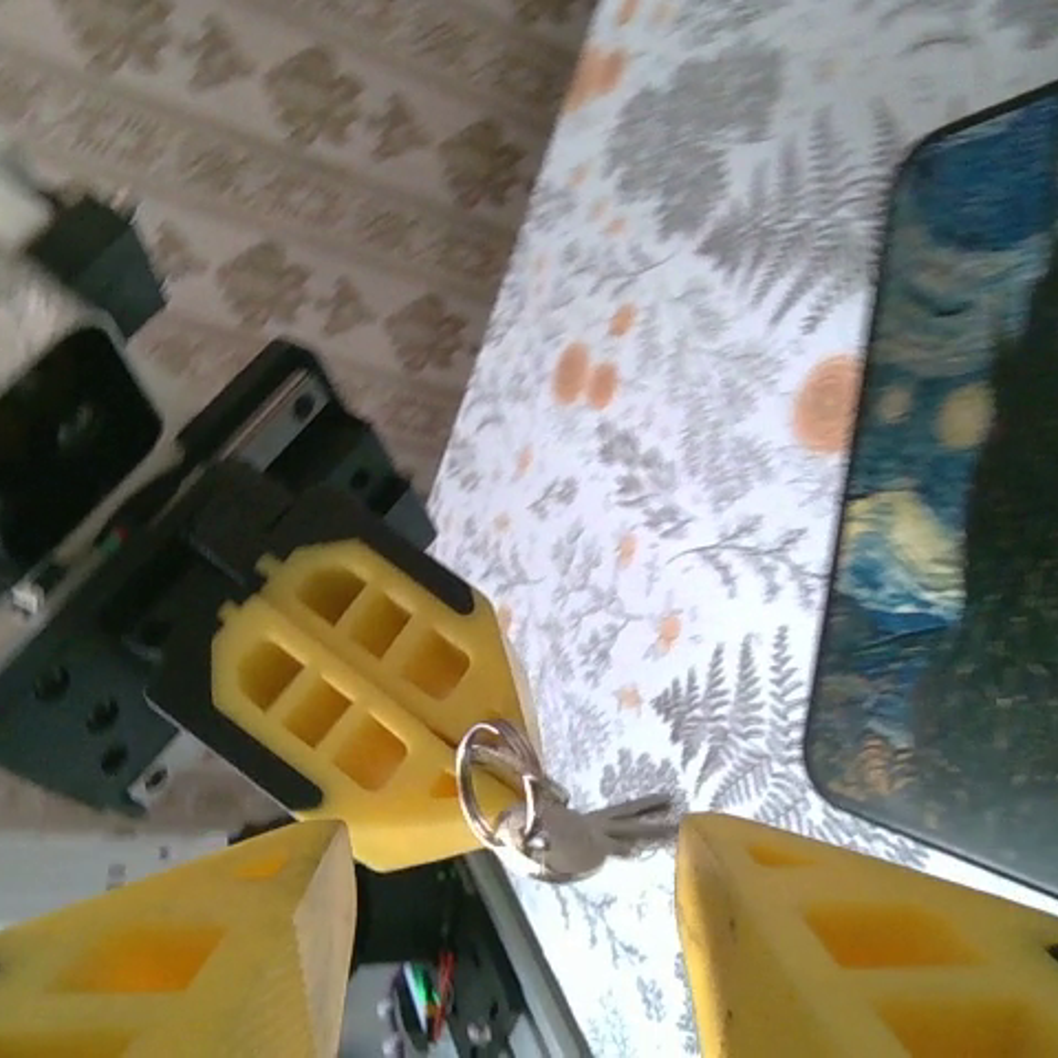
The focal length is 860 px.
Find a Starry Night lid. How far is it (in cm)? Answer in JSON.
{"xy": [1010, 688], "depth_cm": 18.2}
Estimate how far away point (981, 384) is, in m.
0.199
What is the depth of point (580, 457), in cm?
51.3
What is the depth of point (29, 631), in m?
0.160
